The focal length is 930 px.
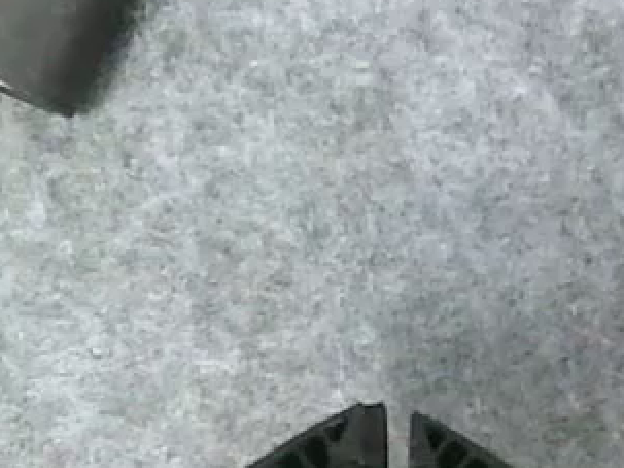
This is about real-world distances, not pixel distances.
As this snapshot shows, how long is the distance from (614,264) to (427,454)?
4.2cm

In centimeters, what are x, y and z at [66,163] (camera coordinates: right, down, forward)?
(-3.9, -1.1, 15.9)

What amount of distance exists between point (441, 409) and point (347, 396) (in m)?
0.01

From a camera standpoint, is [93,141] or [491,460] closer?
[491,460]

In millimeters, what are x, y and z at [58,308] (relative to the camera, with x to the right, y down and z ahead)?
(-40, 12, 155)

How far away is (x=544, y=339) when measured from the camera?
13.4cm

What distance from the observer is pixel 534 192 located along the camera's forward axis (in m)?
0.14

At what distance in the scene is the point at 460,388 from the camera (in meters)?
0.14

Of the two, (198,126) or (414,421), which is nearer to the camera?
(414,421)

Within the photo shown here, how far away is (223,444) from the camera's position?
0.475 feet

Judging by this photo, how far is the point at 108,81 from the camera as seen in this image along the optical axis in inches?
6.25

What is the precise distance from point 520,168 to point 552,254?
0.01m

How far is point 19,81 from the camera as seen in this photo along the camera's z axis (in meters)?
0.15

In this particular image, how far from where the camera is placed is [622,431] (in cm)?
12.9

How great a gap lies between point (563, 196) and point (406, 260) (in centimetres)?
2.6

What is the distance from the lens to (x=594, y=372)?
0.13 metres

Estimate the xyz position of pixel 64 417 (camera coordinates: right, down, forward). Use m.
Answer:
(-0.038, 0.029, 0.152)

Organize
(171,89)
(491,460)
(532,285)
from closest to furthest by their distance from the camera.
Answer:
(491,460), (532,285), (171,89)

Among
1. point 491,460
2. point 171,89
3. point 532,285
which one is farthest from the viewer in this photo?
point 171,89

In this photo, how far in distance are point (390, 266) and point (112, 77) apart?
5.5 centimetres

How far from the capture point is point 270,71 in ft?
0.50

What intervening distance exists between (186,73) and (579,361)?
77 mm

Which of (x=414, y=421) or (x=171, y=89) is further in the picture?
(x=171, y=89)
